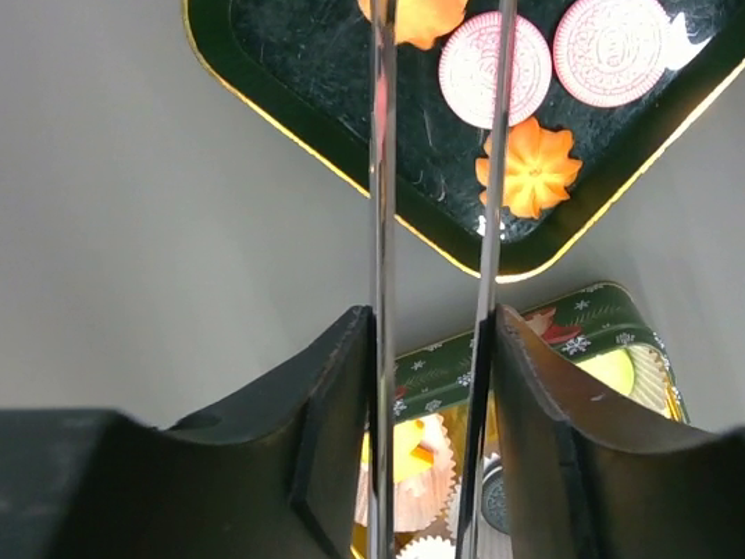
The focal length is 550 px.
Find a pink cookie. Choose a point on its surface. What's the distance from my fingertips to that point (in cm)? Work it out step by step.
Where the fingertips would meet: pixel (430, 319), depth ~ 14.9 cm
Pink cookie: pixel (612, 32), depth ~ 20.7 cm
Forward = object depth - fingertip depth = 20.7 - 14.9 = 5.8 cm
Right of the fingertips ~ 7.0 cm
Down from the fingertips ~ -10.2 cm
Total distance = sqrt(forward**2 + right**2 + down**2) = sqrt(5.8**2 + 7.0**2 + (-10.2)**2) = 13.7 cm
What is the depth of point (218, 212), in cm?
25.8
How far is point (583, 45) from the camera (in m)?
0.209
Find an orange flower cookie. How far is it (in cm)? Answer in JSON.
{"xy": [541, 168], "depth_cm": 22.4}
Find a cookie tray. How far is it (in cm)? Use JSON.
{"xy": [275, 27], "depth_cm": 22.5}
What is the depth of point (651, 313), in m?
0.259
